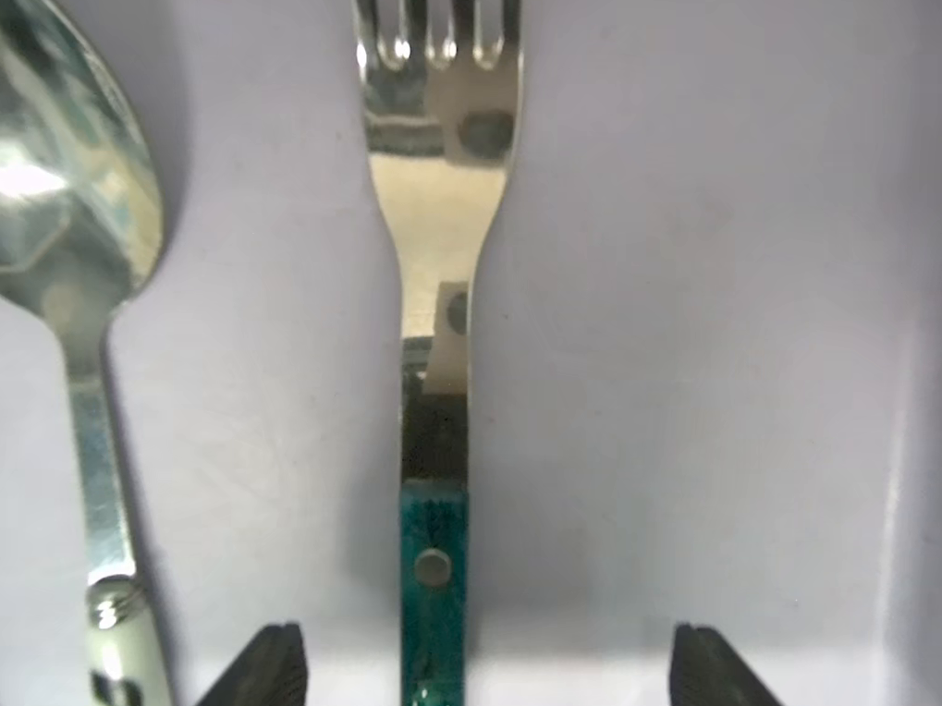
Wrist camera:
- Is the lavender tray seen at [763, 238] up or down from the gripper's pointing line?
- Move up.
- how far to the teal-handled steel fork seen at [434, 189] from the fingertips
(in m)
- Something like 0.068 metres.
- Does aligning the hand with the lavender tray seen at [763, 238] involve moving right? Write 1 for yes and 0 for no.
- 1
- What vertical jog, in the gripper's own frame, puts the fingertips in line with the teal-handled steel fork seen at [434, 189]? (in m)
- It's 0.058 metres up in the gripper's frame.
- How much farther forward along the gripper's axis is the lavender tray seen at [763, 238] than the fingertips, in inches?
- Roughly 1.4 inches.
